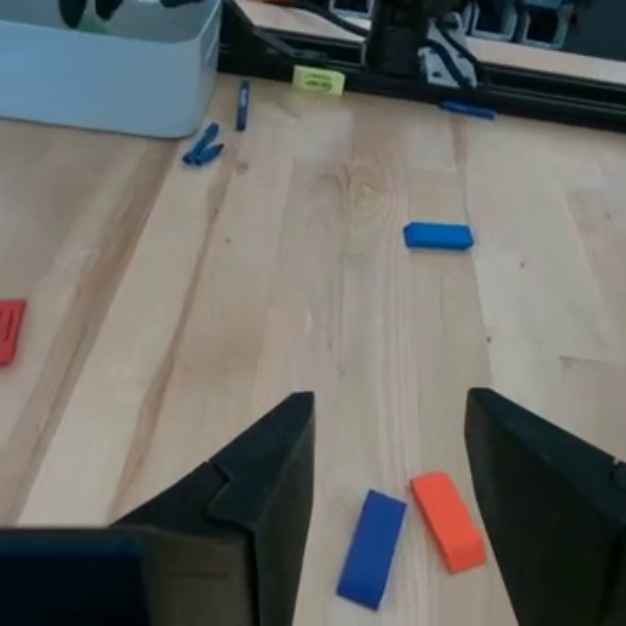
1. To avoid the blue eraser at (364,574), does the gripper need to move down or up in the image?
up
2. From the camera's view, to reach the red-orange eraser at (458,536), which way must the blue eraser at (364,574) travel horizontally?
right
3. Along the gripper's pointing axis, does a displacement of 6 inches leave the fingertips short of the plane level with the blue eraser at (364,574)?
nope
